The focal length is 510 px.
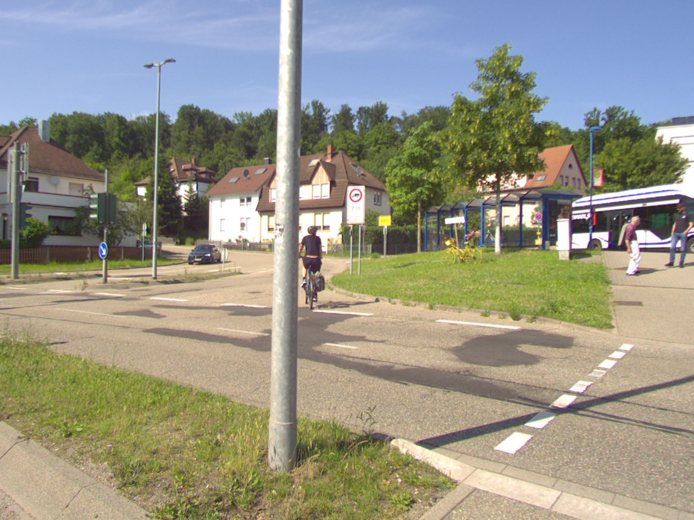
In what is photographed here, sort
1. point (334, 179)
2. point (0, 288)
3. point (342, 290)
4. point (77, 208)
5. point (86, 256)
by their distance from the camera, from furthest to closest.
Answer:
1. point (334, 179)
2. point (77, 208)
3. point (86, 256)
4. point (0, 288)
5. point (342, 290)

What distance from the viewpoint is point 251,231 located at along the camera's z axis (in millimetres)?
59429

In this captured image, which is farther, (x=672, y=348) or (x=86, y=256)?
(x=86, y=256)

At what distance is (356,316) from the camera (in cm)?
1001

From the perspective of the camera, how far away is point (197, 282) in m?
20.1

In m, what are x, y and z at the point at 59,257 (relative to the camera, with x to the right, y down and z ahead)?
(-22.38, -0.17, 37.47)

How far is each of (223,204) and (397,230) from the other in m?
23.3

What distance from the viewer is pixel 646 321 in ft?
30.7

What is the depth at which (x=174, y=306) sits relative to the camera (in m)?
12.5

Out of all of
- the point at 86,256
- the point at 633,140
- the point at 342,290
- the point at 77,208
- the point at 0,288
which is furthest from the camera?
the point at 633,140

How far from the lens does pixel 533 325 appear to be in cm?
894

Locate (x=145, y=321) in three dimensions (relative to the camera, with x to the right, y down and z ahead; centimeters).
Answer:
(-392, 117, 962)

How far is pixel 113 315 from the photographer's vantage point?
1069 cm

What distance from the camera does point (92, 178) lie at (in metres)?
44.5

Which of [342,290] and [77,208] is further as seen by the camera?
[77,208]

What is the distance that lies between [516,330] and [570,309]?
198 centimetres

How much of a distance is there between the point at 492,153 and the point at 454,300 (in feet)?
36.1

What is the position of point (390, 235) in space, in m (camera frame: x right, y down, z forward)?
(4.14, -2.34, 50.70)

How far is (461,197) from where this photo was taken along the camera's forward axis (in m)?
72.1

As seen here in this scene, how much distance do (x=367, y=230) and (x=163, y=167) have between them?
122ft

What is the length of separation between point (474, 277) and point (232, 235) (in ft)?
162

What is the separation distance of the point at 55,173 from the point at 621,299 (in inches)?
1733
